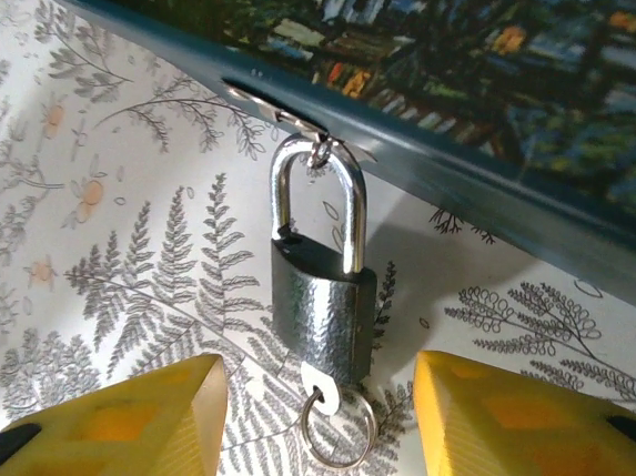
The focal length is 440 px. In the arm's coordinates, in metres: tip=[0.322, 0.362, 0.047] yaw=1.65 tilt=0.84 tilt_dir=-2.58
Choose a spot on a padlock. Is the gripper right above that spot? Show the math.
Padlock: at (323, 286)
Where the gripper would land: (340, 371)
Offset right in the picture ≈ 0.002 m
Offset up in the picture ≈ 0.019 m
Picture right, in the arm's axes = (cos(yaw), sin(yaw)) = (cos(1.65), sin(1.65)) = (-0.079, 0.997)
Picture up, in the arm's axes = (-sin(yaw), cos(yaw)) = (-0.997, -0.079)
Move = offset right × picture right + offset up × picture up = 0.002 × (-0.079, 0.997) + 0.019 × (-0.997, -0.079) = (-0.019, 0.000) m
Target = tip + move = (0.322, 0.362) + (-0.019, 0.000) = (0.303, 0.362) m
Length of the move = √((-0.019)² + 0.000²) = 0.019 m
Lined up (within 0.02 m)? 0.019 < 0.02, so yes
